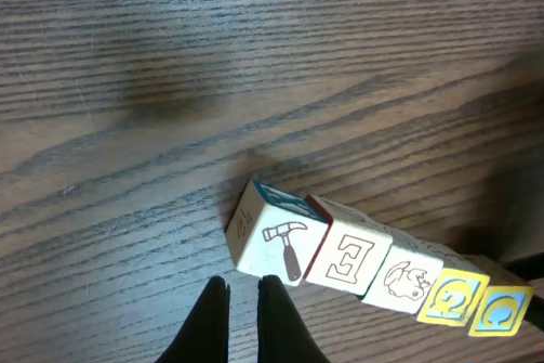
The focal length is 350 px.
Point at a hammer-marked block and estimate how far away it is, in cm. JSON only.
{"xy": [276, 229], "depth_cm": 13.5}
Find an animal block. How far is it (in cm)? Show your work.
Location: (507, 298)
Opposite edges: (499, 265), (502, 335)
Size in the image = √((502 - 499)² + (335 - 265)²) = 70 px
True size ≈ 3.4 cm
Distance = focal length · true size / size in the image = 350 · 3.4 / 70 = 17.0 cm
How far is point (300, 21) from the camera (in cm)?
14.2
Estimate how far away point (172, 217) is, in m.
0.16
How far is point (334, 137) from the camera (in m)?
0.16
